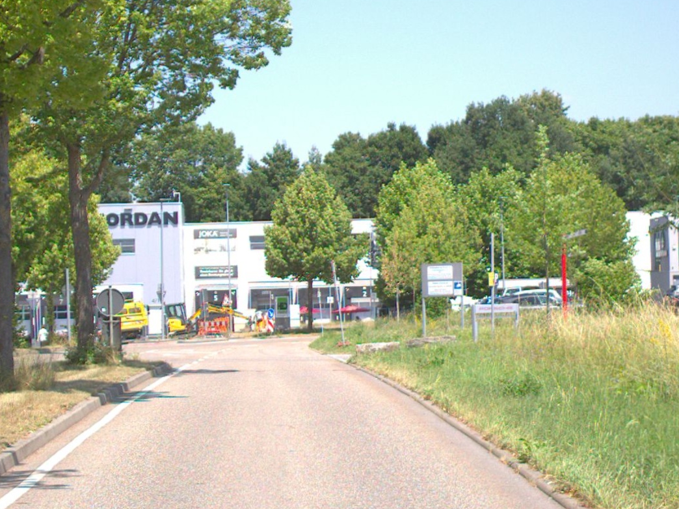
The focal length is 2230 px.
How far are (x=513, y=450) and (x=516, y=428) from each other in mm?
923

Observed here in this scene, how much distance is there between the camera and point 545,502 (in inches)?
586

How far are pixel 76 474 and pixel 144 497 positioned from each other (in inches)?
74.8

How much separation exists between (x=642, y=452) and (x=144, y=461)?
456cm

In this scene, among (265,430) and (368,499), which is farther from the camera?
(265,430)

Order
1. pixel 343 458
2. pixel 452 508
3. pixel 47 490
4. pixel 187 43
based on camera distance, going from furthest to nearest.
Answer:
pixel 187 43 → pixel 343 458 → pixel 47 490 → pixel 452 508

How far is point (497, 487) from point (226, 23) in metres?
23.5

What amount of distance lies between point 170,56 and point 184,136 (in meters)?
1.79

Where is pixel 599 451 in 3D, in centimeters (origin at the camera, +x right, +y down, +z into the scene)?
(195, 146, 1663)

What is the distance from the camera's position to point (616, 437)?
17763 millimetres

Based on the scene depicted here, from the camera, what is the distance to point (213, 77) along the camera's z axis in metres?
42.5

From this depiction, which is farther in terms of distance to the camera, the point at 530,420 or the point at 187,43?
the point at 187,43

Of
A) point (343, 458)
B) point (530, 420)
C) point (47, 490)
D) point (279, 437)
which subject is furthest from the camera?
point (279, 437)

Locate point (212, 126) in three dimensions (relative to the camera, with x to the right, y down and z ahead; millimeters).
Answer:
(-2314, -2315, 40641)

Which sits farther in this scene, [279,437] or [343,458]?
[279,437]

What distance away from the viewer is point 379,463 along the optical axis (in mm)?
18226

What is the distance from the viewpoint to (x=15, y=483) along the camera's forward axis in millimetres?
16663

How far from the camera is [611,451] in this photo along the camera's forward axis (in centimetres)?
1627

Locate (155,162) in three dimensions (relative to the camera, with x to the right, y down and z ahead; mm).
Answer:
(-3507, -1745, 42583)

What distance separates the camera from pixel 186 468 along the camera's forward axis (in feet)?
58.5

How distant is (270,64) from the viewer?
4125cm

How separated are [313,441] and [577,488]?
20.1ft

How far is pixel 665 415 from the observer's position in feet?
61.0
